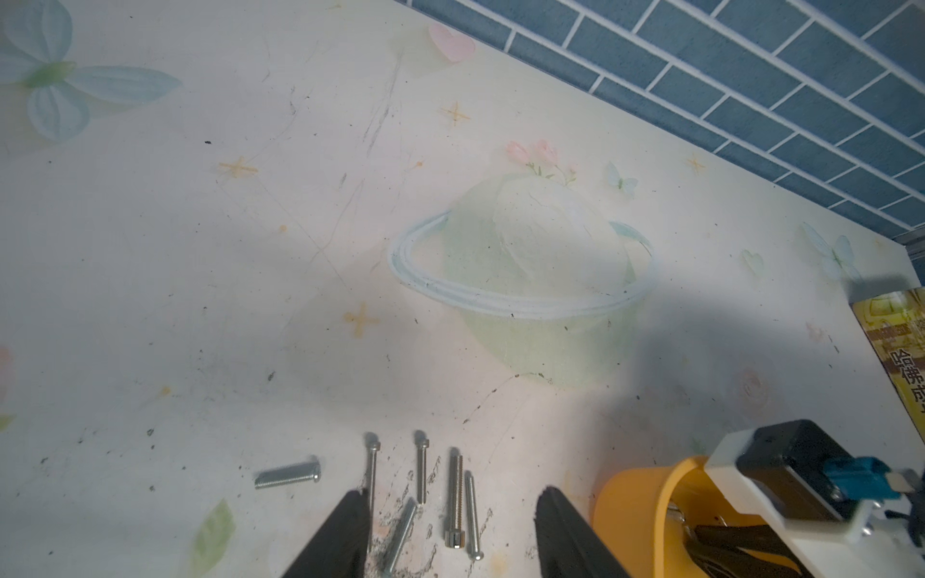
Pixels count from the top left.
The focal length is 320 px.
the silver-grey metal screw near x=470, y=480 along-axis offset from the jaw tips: 7.8cm
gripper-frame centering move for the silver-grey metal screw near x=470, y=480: 1.2cm to the right; 9.9cm down
